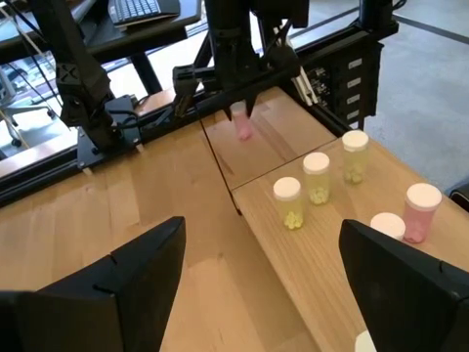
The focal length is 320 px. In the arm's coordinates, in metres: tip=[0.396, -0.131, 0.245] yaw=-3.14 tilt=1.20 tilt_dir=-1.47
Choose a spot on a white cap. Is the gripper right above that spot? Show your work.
White cap: pixel (287, 187)
Where the gripper would land: below the image
Offset right in the image ≈ 0.008 m
Offset up in the image ≈ 0.160 m
Image right, in the arm's axes = (cos(yaw), sin(yaw)) = (cos(-3.14), sin(-3.14)) = (-1.000, -0.002)
Image up, in the arm's axes = (-sin(yaw), cos(yaw)) = (0.002, -1.000)
Move = offset right · image right + offset up · image up = 0.008 · (-1.000, -0.002) + 0.160 · (0.002, -1.000) = (-0.008, -0.160) m
Goal = tip + move = (0.396, -0.131) + (-0.008, -0.160) = (0.388, -0.291) m
Distance to move = √((-0.008)² + (-0.160)²) = 0.160 m
Lined up (within 0.02 m)? 0.160 ≥ 0.02, so no
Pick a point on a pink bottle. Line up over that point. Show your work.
Pink bottle: pixel (424, 197)
Where the gripper would land: below the image
Offset right in the image ≈ 0.121 m
Offset up in the image ≈ 0.121 m
Image right, in the arm's axes = (cos(yaw), sin(yaw)) = (cos(-3.14), sin(-3.14)) = (-1.000, -0.002)
Image up, in the arm's axes = (-sin(yaw), cos(yaw)) = (0.002, -1.000)
Move = offset right · image right + offset up · image up = 0.121 · (-1.000, -0.002) + 0.121 · (0.002, -1.000) = (-0.121, -0.121) m
Goal = tip + move = (0.396, -0.131) + (-0.121, -0.121) = (0.275, -0.252) m
Distance to move = √((-0.121)² + (-0.121)²) = 0.171 m
Lined up before moving (within 0.02 m)? 0.171 ≥ 0.02, so no
